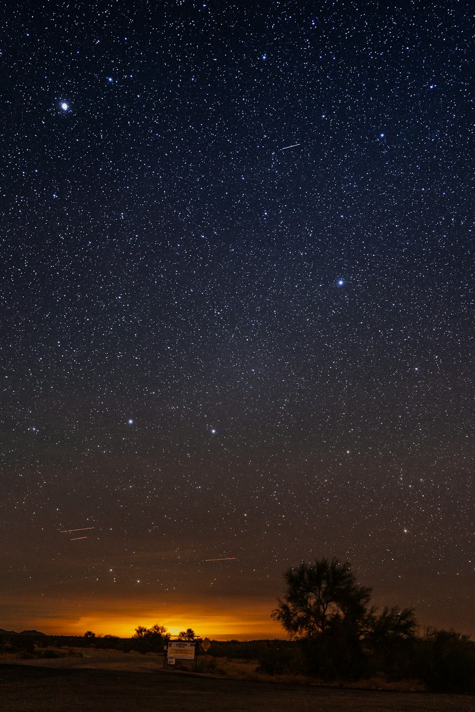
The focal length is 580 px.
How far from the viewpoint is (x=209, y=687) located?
22.4 metres

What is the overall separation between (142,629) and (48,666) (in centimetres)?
4941

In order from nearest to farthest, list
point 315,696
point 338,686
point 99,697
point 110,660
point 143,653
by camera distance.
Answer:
point 99,697, point 315,696, point 338,686, point 110,660, point 143,653

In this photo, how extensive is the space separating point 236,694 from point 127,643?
5461 cm

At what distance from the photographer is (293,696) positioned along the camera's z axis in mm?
19719

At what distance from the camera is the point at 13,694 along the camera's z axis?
16.7 m

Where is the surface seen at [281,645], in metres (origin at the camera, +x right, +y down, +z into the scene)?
(5.43, 35.46, 71.50)

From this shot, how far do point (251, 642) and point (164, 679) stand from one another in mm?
43047

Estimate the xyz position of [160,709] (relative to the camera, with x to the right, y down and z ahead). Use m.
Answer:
(-1.94, 8.91, 14.72)

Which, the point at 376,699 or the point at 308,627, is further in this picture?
the point at 308,627

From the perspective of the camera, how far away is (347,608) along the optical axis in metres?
27.8

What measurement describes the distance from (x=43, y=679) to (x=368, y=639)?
1451cm

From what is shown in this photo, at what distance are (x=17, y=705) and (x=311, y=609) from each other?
17098 mm

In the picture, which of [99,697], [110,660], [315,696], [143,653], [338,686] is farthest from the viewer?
[143,653]

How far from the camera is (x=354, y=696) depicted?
20.5 metres

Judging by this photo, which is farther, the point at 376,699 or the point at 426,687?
the point at 426,687

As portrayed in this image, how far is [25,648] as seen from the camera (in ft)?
166

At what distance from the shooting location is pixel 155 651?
5731 cm

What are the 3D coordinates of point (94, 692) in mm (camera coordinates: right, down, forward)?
(-4471, 10540, 18312)

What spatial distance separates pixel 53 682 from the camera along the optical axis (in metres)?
20.8

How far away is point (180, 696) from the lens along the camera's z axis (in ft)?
60.0

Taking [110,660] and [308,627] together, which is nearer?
[308,627]

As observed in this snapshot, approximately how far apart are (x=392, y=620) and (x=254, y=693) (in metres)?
9.83
